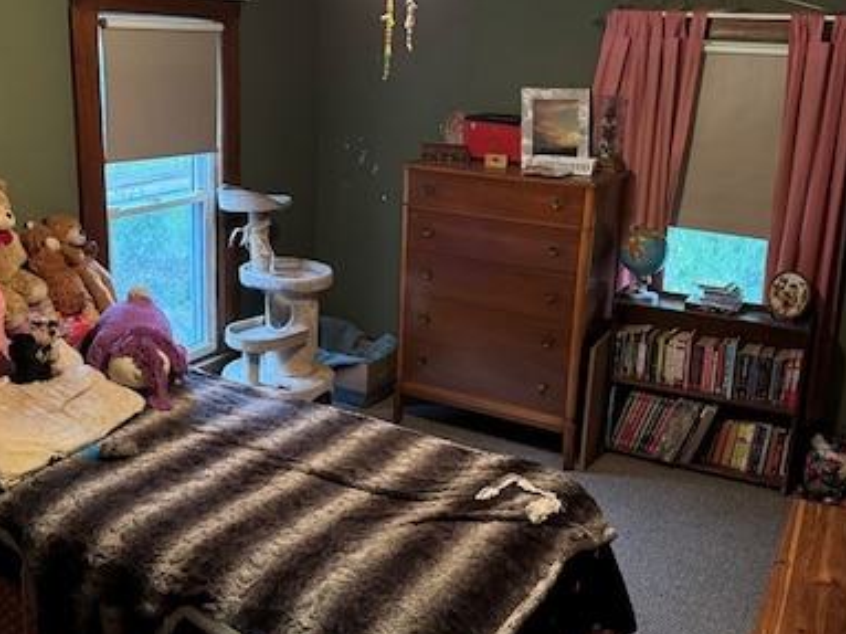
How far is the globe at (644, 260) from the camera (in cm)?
391.6
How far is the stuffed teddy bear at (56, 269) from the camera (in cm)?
315.9
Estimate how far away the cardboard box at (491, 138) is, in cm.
393.2
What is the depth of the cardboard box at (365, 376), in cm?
444.9
